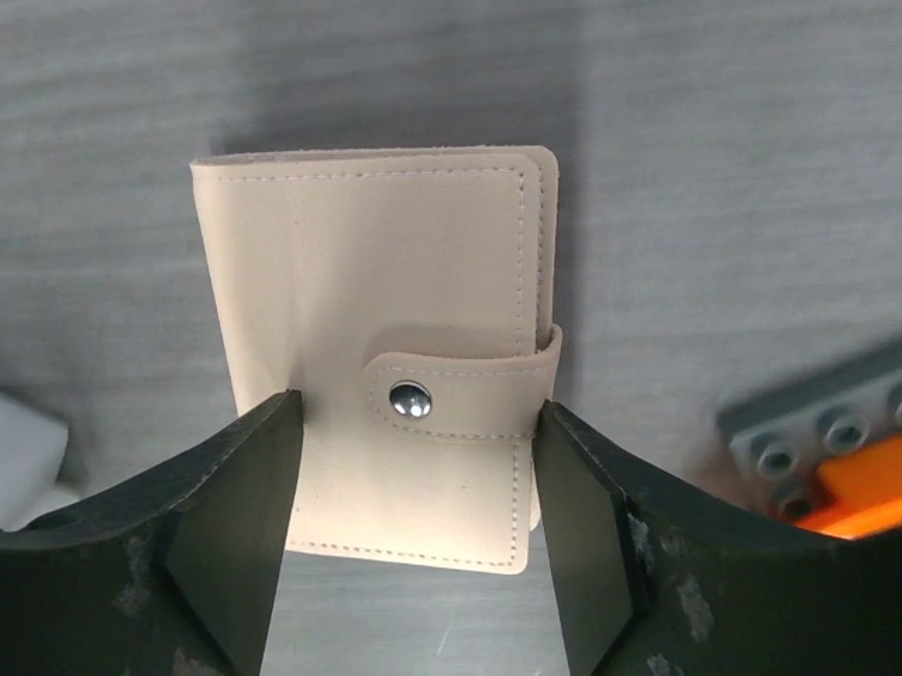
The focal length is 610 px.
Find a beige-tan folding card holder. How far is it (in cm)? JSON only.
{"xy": [382, 247], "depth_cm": 12.5}
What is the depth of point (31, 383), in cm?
17.0
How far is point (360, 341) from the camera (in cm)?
13.4
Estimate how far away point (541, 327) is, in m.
0.129
